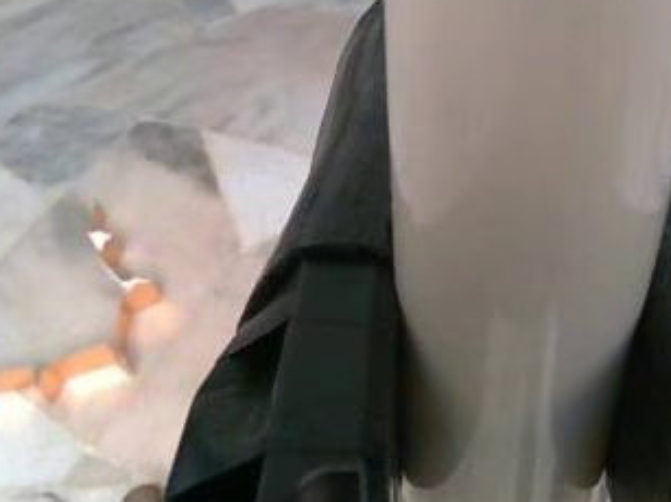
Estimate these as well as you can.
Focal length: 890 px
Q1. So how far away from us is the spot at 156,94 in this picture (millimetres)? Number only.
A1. 1367

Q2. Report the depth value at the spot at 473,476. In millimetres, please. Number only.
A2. 85

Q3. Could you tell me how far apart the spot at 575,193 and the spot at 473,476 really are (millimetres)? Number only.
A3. 35

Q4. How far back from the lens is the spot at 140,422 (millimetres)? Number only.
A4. 995

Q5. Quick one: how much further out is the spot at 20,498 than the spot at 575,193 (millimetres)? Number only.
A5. 908

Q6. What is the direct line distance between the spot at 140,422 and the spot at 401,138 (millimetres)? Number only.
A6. 971

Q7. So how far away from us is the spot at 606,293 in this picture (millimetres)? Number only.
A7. 67

